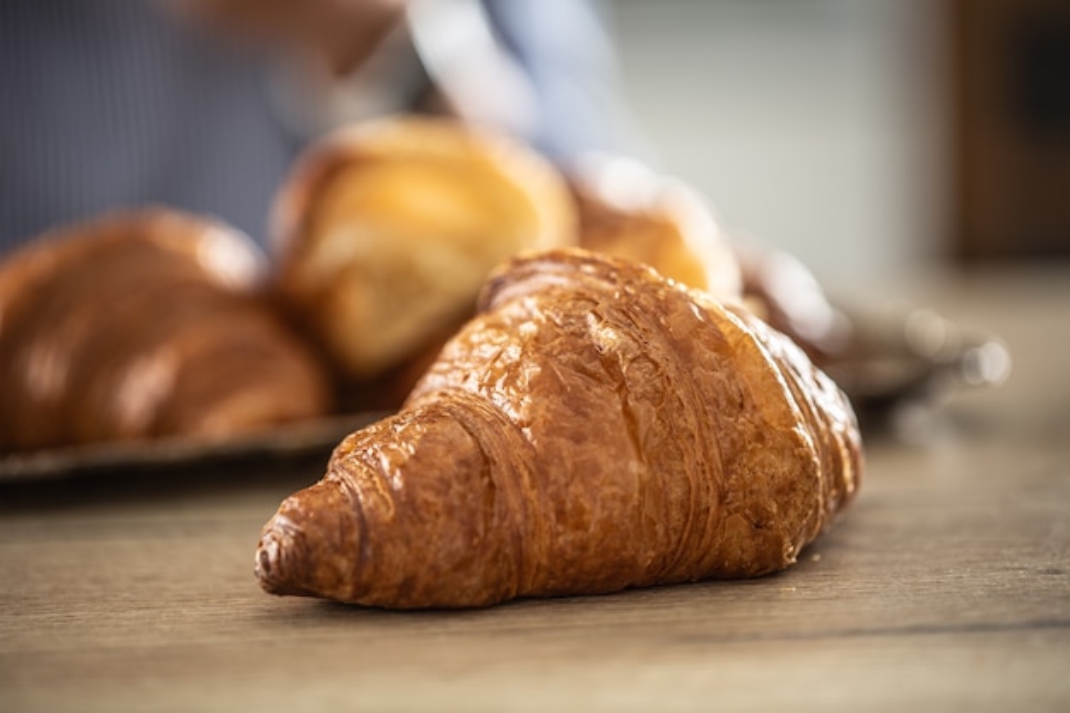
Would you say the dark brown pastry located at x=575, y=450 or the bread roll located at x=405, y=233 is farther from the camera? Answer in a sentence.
It would be the bread roll.

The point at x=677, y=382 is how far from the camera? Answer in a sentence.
The camera is 41.8 centimetres from the point at x=677, y=382.

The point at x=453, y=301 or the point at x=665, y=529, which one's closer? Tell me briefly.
Should be the point at x=665, y=529.

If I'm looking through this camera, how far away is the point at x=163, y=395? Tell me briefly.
About 60.9 centimetres from the camera.

